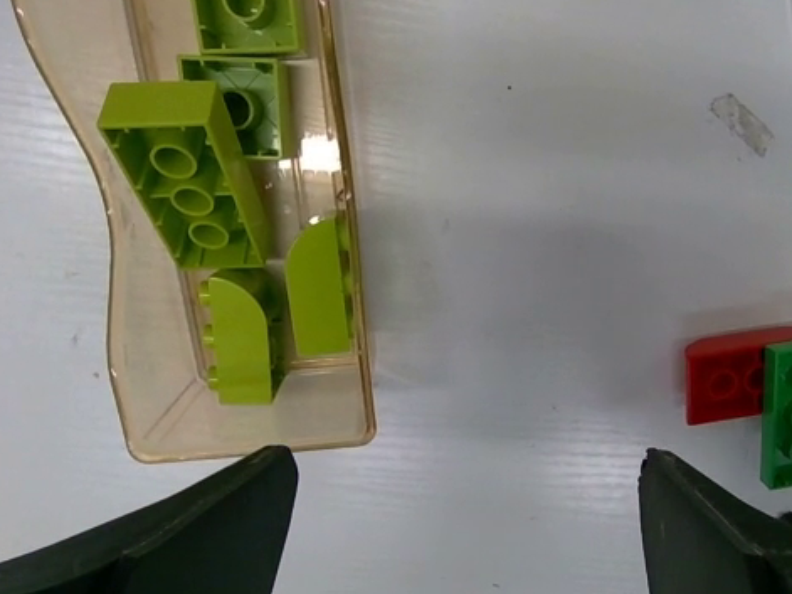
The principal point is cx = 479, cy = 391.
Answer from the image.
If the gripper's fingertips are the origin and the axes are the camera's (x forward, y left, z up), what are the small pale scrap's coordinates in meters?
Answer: (0.109, -0.111, 0.121)
